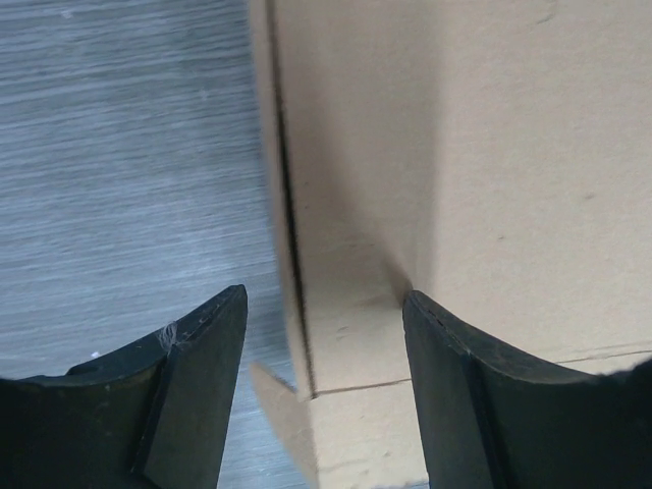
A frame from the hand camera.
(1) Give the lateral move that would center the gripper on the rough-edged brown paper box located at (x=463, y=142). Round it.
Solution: right: 5 centimeters
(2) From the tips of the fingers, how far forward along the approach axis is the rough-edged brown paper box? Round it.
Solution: 3 centimeters
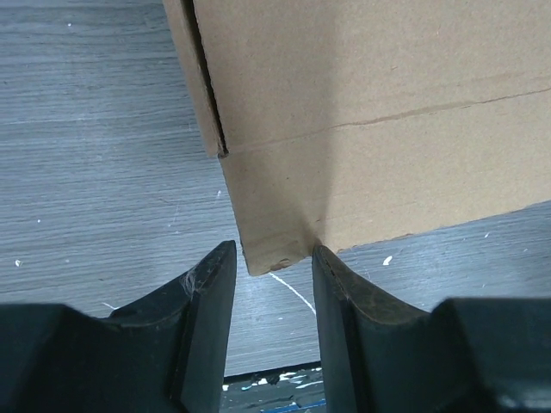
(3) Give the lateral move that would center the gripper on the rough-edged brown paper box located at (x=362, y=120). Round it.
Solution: right: 3 centimeters
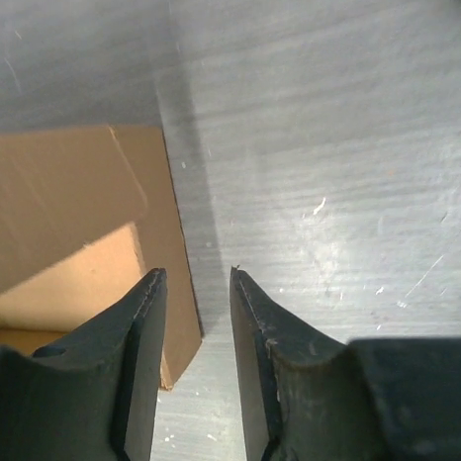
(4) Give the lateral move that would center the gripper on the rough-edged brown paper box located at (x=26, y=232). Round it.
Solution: left: 7 centimeters
